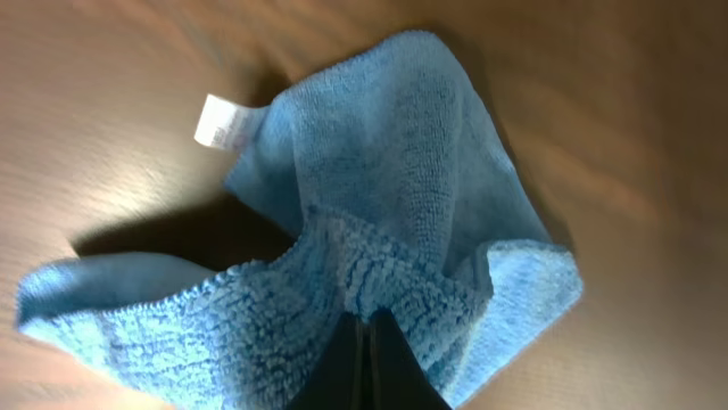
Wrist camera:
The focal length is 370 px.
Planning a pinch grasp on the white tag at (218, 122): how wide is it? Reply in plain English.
The white tag at (218, 122) is roughly 2.6 centimeters across.
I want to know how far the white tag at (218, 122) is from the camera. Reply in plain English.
From where the picture was taken, the white tag at (218, 122) is about 17.6 centimeters away.
